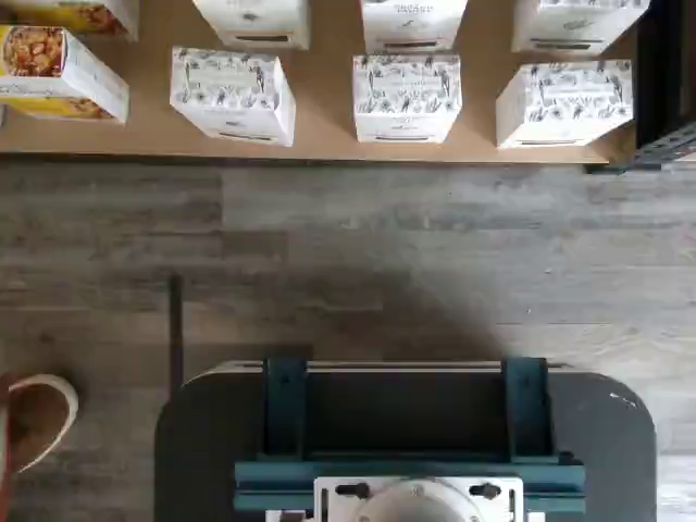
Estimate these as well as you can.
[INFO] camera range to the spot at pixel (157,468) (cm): 66
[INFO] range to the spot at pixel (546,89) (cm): 74
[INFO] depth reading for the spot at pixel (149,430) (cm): 101
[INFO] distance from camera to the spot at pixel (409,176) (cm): 100
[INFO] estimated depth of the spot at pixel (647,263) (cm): 99
